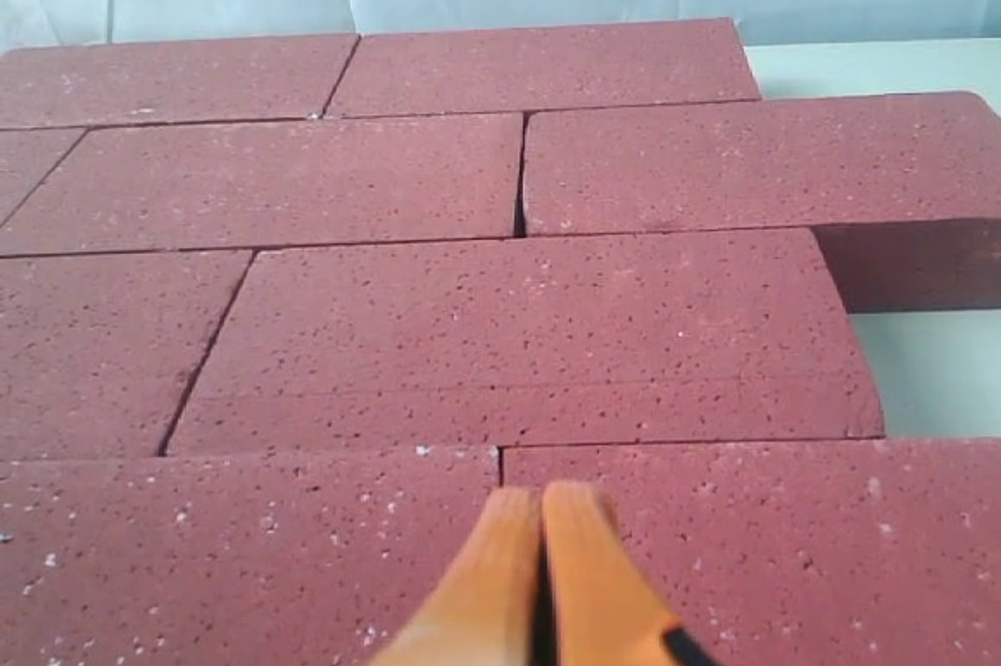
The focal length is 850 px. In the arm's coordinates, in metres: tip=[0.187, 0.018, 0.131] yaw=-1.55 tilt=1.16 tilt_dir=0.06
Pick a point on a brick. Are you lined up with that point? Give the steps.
Brick: pixel (900, 587)
Spot straight below the gripper: below the picture
Gap right in the picture: about 0.088 m
Gap up in the picture: about 0.053 m
Picture right, in the arm's axes = (cos(yaw), sin(yaw)) = (cos(-1.55), sin(-1.55)) = (0.021, -1.000)
Picture up, in the arm's axes = (-sin(yaw), cos(yaw)) = (1.000, 0.021)
Move = gap right * picture right + gap up * picture up = 0.088 * (0.021, -1.000) + 0.053 * (1.000, 0.021) = (0.055, -0.087) m
New position = tip + move = (0.187, 0.018) + (0.055, -0.087) = (0.242, -0.069) m
Length of the move = sqrt(0.055^2 + (-0.087)^2) = 0.103 m
Lined up (within 0.02 m)? 0.103 >= 0.02, so no
